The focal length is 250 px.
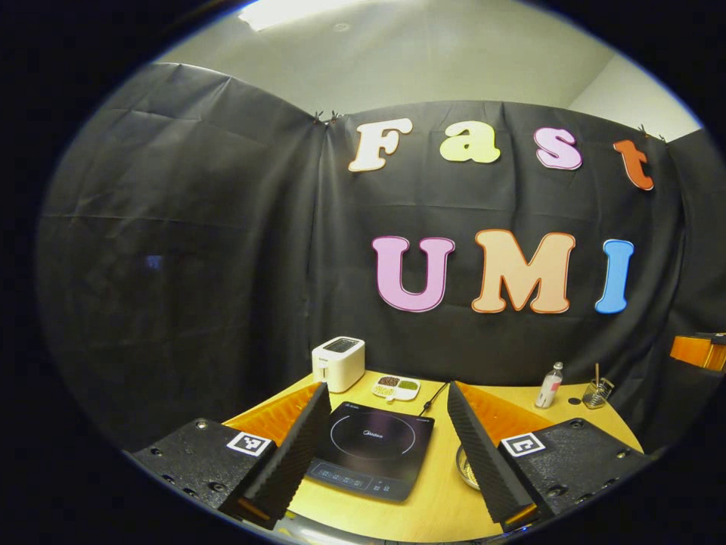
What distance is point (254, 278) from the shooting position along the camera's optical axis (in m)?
0.88

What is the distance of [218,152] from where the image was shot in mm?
645

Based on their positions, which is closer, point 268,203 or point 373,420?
point 373,420

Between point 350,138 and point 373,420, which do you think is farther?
point 350,138

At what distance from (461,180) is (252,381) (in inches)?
48.32

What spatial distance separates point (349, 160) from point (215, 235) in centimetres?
73.8

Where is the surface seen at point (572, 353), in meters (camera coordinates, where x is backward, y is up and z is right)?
(-0.593, -0.340, 0.761)

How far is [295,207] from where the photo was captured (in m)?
1.07

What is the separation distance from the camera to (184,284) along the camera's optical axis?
0.62m

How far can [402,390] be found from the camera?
762 mm

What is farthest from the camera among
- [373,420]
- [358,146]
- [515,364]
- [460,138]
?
[358,146]

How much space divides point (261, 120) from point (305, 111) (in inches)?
13.35

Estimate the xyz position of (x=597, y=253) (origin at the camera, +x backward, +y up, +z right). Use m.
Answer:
(-0.528, 0.083, 0.787)

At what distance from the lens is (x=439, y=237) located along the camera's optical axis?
842 mm

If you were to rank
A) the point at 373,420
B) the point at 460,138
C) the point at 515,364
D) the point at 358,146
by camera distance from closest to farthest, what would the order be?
the point at 373,420, the point at 515,364, the point at 460,138, the point at 358,146

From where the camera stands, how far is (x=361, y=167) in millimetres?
1034

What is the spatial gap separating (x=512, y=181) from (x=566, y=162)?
0.865 ft

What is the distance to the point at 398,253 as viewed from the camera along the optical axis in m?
0.93

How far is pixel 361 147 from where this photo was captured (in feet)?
3.40

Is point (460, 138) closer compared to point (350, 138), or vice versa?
point (460, 138)

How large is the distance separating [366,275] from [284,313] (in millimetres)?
421

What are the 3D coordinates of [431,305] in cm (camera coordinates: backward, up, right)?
(-86.5, -13.9, 25.3)

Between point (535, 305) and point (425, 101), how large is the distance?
1178 mm
